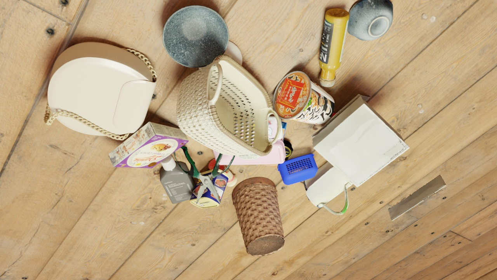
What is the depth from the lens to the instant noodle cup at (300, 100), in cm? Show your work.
Edge pixels: (272, 102), (334, 102)
Actual size across the view ≈ 15.7 cm
Apparent size = 334 - 272 = 62 px
Focal length ≈ 360 px
Distance = focal length · actual size / apparent size = 360 · 15.7 / 62 = 91.2 cm
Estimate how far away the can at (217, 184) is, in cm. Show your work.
Edge pixels: (228, 170), (210, 207)
Actual size across the view ≈ 11.8 cm
Apparent size = √((228 - 210)² + (207 - 170)²) = 41 px
Distance = focal length · actual size / apparent size = 360 · 11.8 / 41 = 103.6 cm
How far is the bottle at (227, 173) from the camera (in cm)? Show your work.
Edge pixels: (210, 160), (234, 184)
Actual size across the view ≈ 10.4 cm
Apparent size = √((234 - 210)² + (184 - 160)²) = 34 px
Distance = focal length · actual size / apparent size = 360 · 10.4 / 34 = 110.1 cm
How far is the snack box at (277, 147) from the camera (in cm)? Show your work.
Edge pixels: (286, 122), (256, 164)
Actual size across the view ≈ 14.6 cm
Apparent size = √((286 - 256)² + (164 - 122)²) = 52 px
Distance = focal length · actual size / apparent size = 360 · 14.6 / 52 = 101.1 cm
